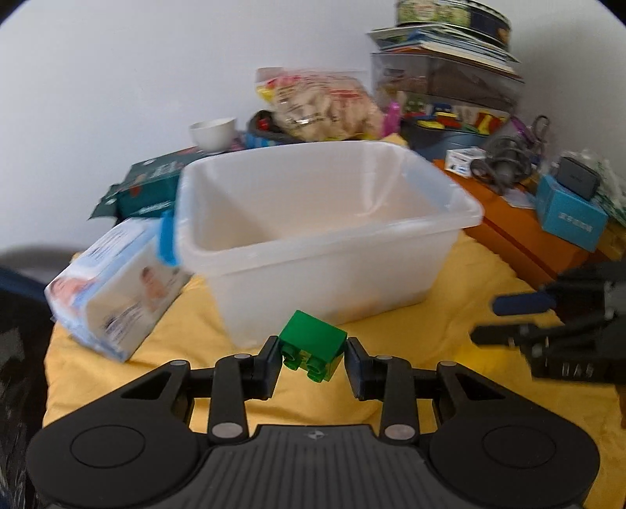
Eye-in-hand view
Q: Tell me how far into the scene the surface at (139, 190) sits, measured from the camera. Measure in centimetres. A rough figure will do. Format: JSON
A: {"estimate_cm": 42}
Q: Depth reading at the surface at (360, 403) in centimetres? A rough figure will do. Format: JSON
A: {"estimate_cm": 23}
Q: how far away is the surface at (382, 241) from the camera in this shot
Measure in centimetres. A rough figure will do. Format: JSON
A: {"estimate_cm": 20}
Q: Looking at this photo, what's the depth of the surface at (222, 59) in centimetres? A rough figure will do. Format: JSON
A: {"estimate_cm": 48}
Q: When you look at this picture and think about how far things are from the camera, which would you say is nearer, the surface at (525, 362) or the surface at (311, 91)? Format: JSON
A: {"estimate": "surface at (525, 362)"}
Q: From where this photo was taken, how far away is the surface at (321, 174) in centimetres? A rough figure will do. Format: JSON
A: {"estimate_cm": 34}
